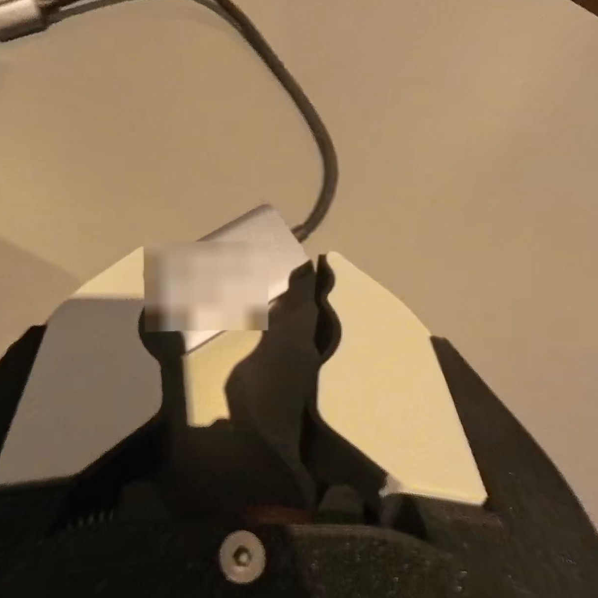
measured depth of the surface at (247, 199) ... 16.3 centimetres
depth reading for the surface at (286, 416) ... 14.8 centimetres
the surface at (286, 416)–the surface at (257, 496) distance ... 2.8 centimetres
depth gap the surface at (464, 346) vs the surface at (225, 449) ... 3.1 centimetres
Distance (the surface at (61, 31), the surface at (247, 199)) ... 11.5 centimetres
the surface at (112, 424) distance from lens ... 6.5 centimetres
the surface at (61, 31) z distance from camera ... 15.8 centimetres
